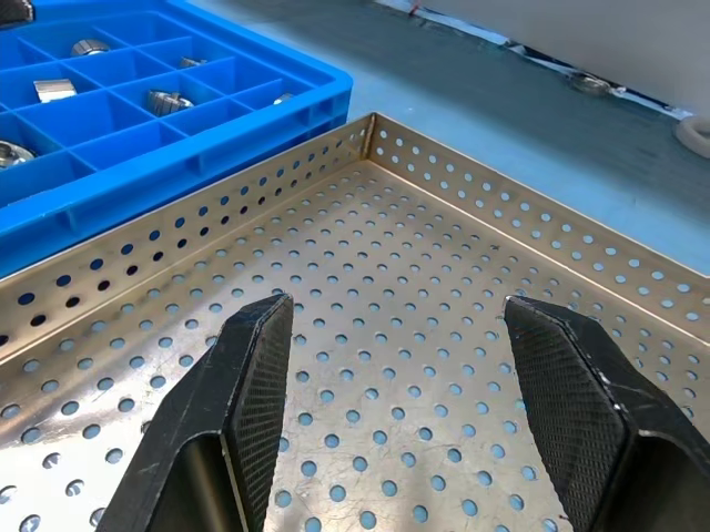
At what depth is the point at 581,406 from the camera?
0.069 m

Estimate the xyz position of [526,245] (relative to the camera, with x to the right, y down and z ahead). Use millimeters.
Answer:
(119, -15, 295)

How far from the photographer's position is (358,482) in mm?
175

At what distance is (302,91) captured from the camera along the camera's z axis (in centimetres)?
32.4

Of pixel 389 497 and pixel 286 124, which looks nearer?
pixel 389 497

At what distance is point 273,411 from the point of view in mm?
81

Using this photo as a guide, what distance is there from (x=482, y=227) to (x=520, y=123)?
201mm

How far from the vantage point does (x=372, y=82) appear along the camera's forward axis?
1.487 ft

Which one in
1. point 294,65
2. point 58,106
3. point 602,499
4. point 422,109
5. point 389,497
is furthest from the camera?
point 422,109

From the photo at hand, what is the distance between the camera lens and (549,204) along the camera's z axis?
0.276m

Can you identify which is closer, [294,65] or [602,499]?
[602,499]

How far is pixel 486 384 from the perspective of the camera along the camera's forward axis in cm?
21.7

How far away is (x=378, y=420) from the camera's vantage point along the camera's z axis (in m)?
0.195

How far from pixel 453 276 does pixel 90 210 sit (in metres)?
0.193

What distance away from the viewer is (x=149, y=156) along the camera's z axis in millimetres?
206

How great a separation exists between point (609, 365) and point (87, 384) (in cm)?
19.0

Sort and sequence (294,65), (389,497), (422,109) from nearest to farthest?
(389,497), (294,65), (422,109)

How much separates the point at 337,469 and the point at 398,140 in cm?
22.9

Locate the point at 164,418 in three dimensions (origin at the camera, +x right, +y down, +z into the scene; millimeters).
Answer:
(-26, 21, 62)

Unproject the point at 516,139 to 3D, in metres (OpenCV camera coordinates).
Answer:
(0.157, -0.122, 0.414)

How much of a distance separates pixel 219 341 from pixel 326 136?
23.4 centimetres

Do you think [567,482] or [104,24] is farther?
[104,24]

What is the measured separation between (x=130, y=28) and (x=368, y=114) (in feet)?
0.723
